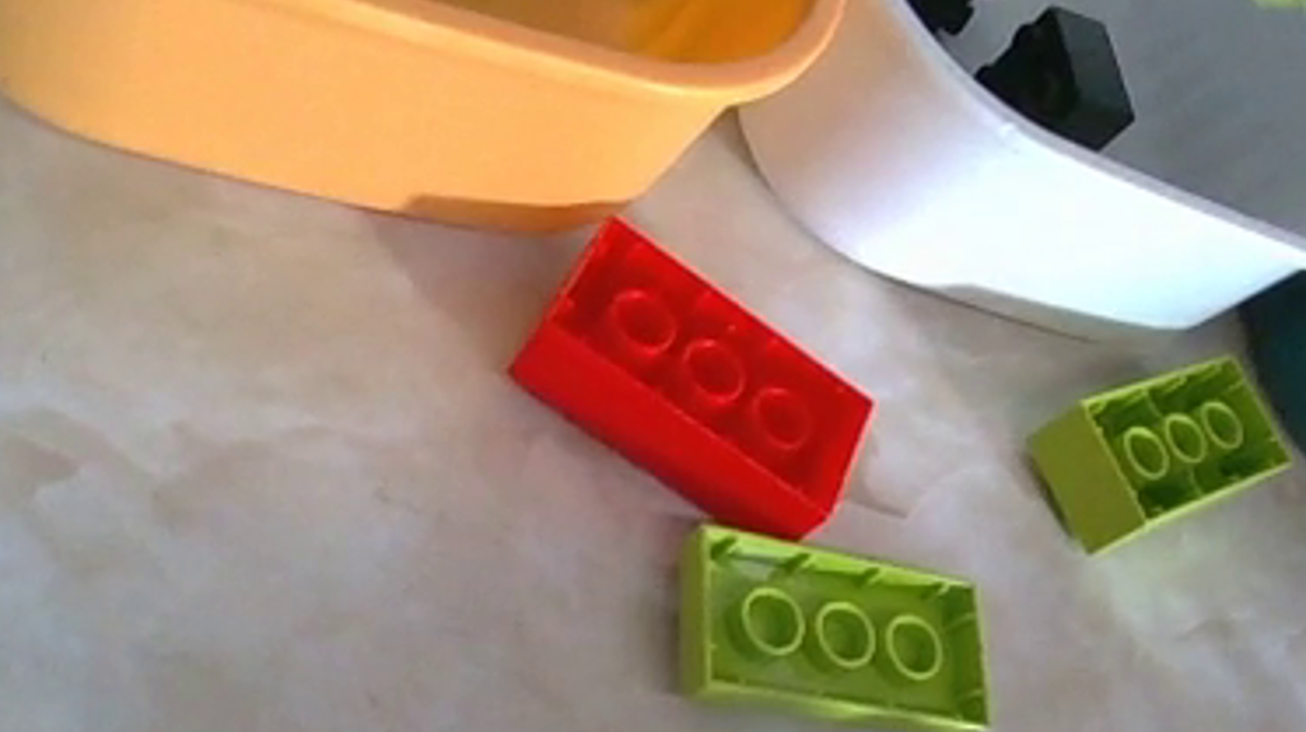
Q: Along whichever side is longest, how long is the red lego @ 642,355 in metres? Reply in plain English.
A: close to 0.063 metres
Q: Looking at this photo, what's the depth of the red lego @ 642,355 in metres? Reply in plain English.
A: Estimated at 0.252 metres.
